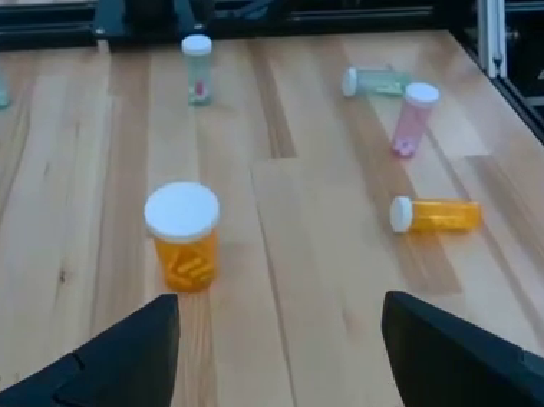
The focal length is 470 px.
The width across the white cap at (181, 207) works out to 2 inches.
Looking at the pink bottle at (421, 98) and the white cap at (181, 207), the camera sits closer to the white cap.
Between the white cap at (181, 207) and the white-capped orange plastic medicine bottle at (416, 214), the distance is 7 inches.
